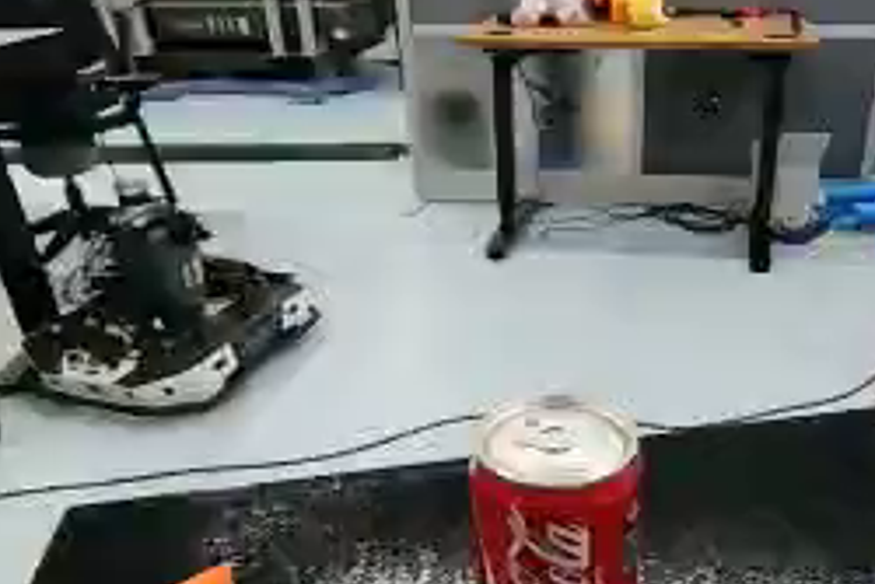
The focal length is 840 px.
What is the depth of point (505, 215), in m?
2.887
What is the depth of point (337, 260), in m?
2.791
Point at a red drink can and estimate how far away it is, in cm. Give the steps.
Location: (561, 554)
Edge pixels: (477, 554), (635, 554)
Span in pixels = 635 - 477 = 158 px
Real span: about 5.2 cm
Distance from the camera = focal length * real span / span in pixels = 840 * 5.2 / 158 = 27.6 cm
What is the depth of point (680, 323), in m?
2.365
